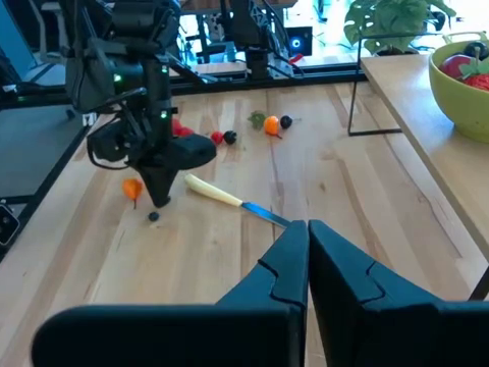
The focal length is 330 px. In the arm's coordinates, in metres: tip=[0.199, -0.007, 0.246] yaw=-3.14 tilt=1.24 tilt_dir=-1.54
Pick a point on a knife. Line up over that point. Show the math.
Knife: at (233, 199)
Going straight down, the gripper lands: below the image
Error right in the image ≈ -0.103 m
Error up in the image ≈ 0.291 m
Image right, in the arm's axes = (cos(yaw), sin(yaw)) = (cos(-3.14), sin(-3.14)) = (-1.000, -0.002)
Image up, in the arm's axes = (-sin(yaw), cos(yaw)) = (0.002, -1.000)
Move = error right · image right + error up · image up = -0.103 · (-1.000, -0.002) + 0.291 · (0.002, -1.000) = (0.104, -0.291) m
Goal = tip + move = (0.199, -0.007) + (0.104, -0.291) = (0.303, -0.298) m
Length of the move = √(0.104² + (-0.291)²) = 0.309 m
Lined up before moving (within 0.02 m)? 0.309 ≥ 0.02, so no
